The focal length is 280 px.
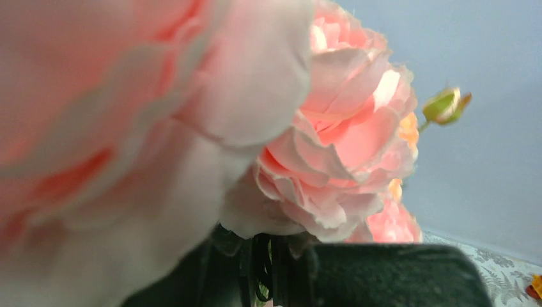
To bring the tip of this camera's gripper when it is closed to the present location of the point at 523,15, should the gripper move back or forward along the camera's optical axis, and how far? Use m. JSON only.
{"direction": "forward", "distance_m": 0.342}

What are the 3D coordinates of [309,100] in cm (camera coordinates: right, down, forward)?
(1.0, -1.5, 7.1)

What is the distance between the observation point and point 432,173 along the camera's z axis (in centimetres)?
68.8

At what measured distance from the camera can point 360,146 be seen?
0.246ft

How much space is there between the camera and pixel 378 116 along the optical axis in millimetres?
77

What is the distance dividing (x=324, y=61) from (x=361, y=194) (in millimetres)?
38

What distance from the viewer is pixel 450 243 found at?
2.384ft

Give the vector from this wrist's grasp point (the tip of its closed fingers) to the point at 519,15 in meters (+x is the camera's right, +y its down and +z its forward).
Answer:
(0.449, -0.274, 0.344)

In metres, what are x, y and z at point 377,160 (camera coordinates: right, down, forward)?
(0.029, 0.001, 0.075)

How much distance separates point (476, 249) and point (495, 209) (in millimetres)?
125

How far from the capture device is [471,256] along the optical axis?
2.271ft

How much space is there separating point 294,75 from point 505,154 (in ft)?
2.44

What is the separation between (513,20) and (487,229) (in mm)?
495

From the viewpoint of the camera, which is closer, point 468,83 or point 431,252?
point 431,252

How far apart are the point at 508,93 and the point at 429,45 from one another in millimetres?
183

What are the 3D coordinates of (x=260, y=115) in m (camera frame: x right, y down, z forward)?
(-0.003, -0.010, 0.064)

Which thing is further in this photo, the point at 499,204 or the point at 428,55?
the point at 499,204

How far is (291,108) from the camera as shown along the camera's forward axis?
0.07m

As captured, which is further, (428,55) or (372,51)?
(428,55)

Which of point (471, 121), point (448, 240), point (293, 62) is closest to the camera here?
point (293, 62)

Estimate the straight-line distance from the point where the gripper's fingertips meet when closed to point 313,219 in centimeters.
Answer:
7.7

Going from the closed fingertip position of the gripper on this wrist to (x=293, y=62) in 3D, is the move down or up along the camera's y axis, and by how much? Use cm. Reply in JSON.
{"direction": "up", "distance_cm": 4.1}

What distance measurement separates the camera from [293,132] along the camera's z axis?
6.8 centimetres

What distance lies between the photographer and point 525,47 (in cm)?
51.0

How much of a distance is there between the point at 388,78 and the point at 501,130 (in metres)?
0.68

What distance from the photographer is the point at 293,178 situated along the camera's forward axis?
0.07m

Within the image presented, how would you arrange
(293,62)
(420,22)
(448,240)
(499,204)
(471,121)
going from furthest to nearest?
(448,240), (499,204), (471,121), (420,22), (293,62)
